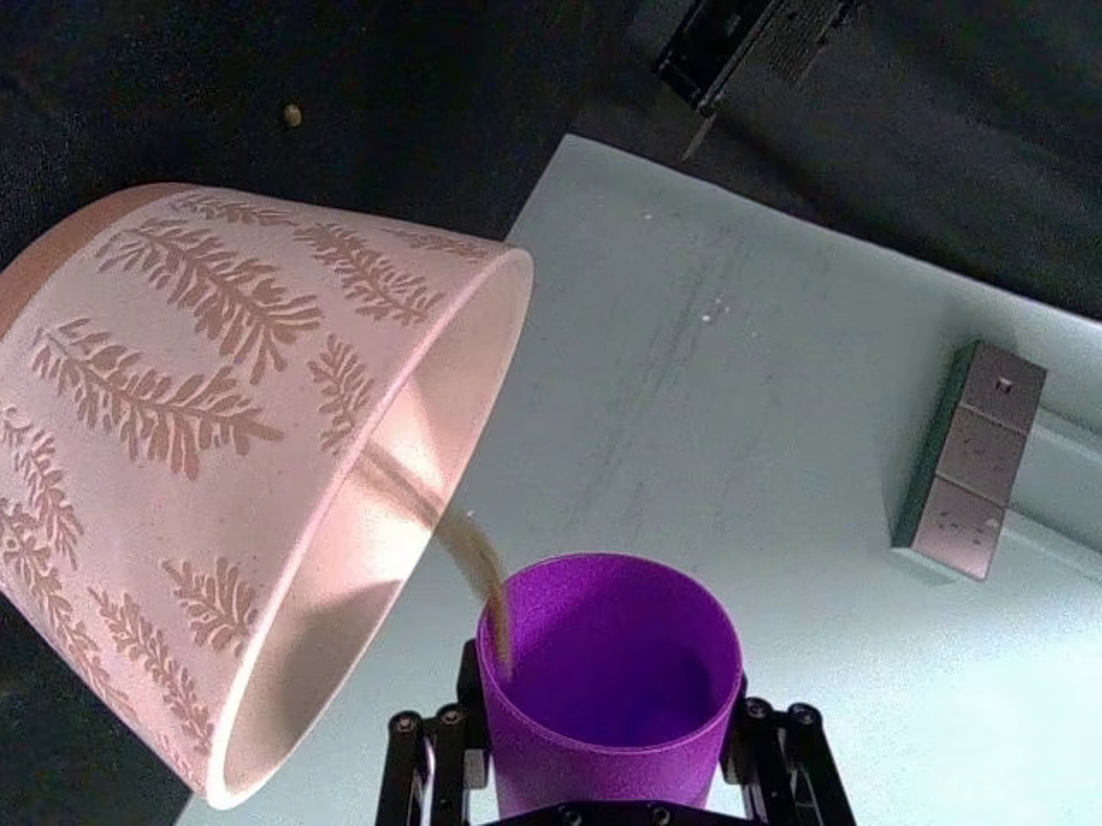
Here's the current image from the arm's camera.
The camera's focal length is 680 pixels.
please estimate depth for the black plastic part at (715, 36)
191 millimetres.
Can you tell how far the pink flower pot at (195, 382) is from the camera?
104 millimetres.
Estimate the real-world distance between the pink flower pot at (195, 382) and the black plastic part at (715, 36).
169 millimetres.
